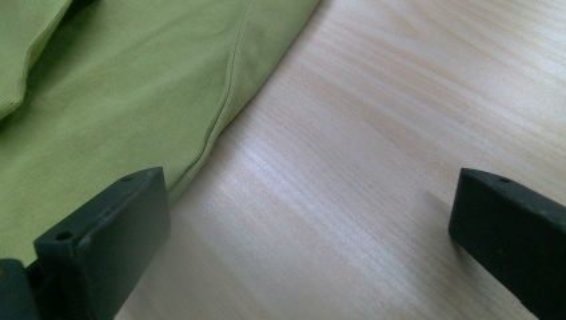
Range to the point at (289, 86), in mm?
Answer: approx. 124 millimetres
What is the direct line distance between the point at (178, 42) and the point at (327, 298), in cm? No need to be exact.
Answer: approx. 12 centimetres
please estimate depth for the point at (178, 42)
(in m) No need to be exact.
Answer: approx. 0.13 metres
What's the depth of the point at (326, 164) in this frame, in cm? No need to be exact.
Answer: approx. 11 centimetres
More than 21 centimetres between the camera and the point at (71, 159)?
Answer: no
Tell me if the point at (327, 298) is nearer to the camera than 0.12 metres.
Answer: yes
